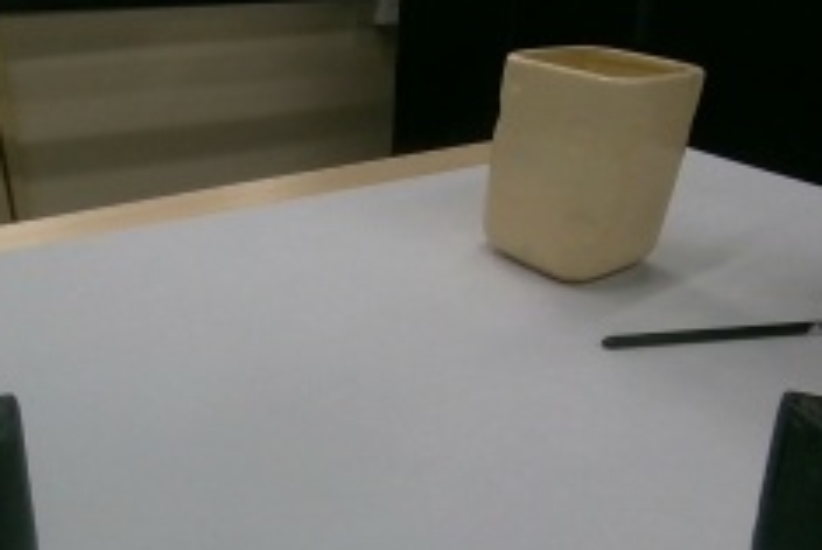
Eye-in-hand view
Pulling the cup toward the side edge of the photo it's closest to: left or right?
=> right
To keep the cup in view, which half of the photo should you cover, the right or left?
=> left
